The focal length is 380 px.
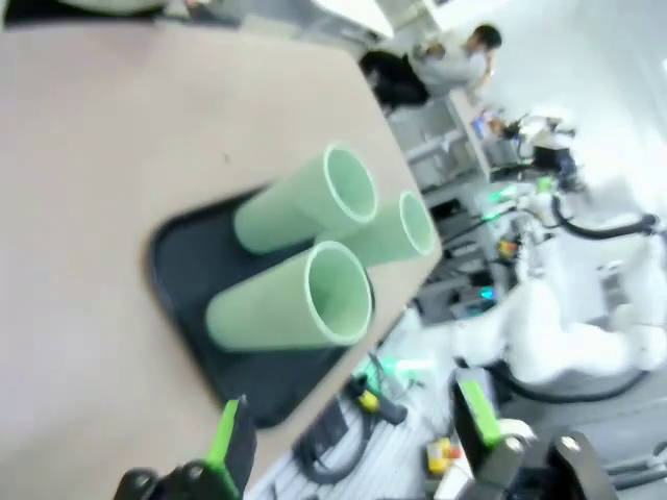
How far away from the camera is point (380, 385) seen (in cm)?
81.1

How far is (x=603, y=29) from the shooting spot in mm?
2713

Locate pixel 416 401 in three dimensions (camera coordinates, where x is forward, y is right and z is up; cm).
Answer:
(87.8, 20.4, -36.2)

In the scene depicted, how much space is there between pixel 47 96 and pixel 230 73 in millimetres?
295

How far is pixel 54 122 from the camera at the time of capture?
0.292m

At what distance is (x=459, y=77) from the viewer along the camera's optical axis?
7.051 ft

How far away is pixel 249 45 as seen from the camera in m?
0.574

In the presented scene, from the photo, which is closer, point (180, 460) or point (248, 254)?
point (180, 460)

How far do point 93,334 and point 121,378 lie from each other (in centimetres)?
4.7

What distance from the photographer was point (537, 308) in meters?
0.701

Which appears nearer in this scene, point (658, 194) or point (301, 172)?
point (301, 172)

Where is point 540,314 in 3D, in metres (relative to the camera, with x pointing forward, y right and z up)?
(0.687, 0.419, -0.119)

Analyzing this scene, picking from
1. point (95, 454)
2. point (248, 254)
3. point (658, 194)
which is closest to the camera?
point (95, 454)

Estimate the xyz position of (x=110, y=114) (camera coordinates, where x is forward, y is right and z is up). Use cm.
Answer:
(34.9, -24.6, 15.6)

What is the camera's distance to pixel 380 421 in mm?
793

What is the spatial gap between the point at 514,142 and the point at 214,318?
215.0cm

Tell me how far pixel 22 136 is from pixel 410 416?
964 millimetres

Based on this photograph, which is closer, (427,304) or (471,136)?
(471,136)

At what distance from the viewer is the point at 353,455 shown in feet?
2.300

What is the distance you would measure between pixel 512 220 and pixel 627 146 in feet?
8.133

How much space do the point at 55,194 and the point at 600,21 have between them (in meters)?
4.581

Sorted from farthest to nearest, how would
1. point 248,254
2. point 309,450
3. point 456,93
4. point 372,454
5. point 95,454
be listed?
point 456,93 → point 372,454 → point 309,450 → point 248,254 → point 95,454

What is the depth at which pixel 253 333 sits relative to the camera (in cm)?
33.4
